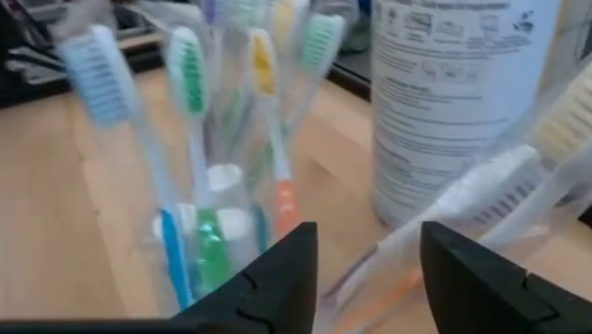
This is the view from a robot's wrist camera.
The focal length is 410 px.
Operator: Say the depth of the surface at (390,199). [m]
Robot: About 0.280m.
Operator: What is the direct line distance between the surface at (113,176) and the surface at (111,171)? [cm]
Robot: About 1.2cm.
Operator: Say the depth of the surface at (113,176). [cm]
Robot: About 39.5cm.
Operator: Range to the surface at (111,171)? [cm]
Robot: About 40.4cm.
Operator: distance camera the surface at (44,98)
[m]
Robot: About 0.564m.
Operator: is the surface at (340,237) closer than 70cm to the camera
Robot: Yes.
